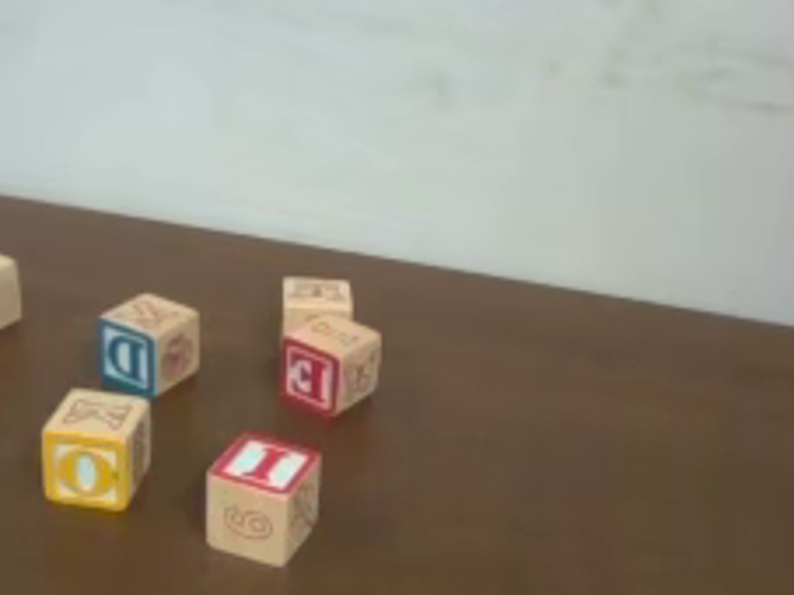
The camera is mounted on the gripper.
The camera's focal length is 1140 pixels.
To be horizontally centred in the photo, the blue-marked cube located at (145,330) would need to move right.
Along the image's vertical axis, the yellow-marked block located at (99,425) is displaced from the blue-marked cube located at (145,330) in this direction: down.
